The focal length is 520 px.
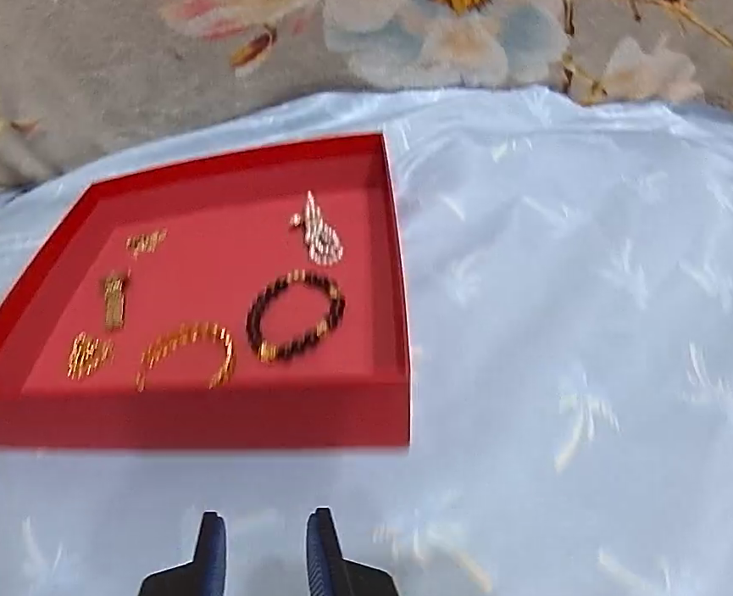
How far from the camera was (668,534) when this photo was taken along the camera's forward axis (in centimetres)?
18.0

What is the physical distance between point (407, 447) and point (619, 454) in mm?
101

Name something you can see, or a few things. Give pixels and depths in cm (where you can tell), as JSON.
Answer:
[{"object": "dark bead bracelet", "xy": [296, 314]}, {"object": "red tray", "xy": [194, 420], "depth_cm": 21.4}, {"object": "gold bracelet", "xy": [186, 357]}]

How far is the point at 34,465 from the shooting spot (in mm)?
227

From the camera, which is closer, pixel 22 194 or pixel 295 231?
pixel 295 231

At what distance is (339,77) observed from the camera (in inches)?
18.85

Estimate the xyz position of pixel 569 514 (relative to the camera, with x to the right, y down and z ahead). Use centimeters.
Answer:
(8.8, 8.4, 19.4)

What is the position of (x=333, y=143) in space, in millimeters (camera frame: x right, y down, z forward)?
(-21, -116, 382)

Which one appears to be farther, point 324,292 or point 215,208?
point 215,208

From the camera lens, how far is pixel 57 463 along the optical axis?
229 mm

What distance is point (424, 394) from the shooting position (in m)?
0.25

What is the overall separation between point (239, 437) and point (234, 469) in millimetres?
16

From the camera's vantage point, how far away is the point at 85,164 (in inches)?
20.15

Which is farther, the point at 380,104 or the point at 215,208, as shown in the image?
the point at 380,104

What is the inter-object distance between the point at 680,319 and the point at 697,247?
0.262 feet

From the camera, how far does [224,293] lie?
0.33 metres

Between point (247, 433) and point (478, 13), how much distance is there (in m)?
0.41

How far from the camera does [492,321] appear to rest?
28.5 centimetres
